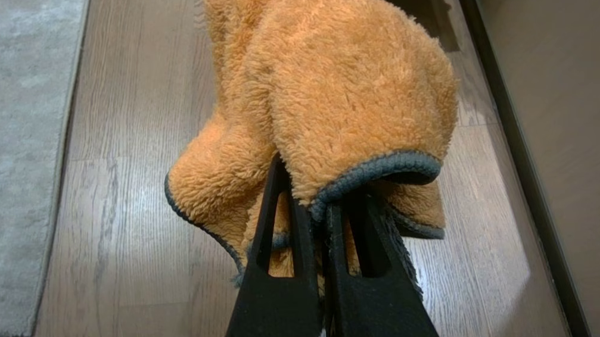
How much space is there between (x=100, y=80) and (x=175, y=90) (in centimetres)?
18.1

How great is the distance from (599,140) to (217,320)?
0.660 meters

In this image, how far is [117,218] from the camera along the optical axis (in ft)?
2.377

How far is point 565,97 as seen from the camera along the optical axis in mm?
634

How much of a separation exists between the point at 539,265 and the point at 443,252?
6.69 inches

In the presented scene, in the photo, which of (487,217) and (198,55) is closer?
(487,217)

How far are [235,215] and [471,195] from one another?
707 millimetres

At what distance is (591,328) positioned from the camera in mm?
619

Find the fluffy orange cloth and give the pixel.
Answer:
(338, 74)

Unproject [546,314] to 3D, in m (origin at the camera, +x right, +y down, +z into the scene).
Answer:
(0.420, 0.250, 0.674)

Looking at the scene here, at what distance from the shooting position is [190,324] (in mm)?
656

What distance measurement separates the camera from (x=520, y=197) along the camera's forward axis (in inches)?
29.72

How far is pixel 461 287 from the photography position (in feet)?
2.261

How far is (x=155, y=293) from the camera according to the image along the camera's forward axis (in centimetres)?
67.4

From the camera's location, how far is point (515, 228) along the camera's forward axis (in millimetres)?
732

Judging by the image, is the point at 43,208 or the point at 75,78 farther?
the point at 75,78

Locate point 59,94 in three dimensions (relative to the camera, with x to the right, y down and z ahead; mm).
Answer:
(-546, -167, 822)

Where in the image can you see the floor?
(136,193)

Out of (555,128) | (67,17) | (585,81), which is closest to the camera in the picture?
(585,81)
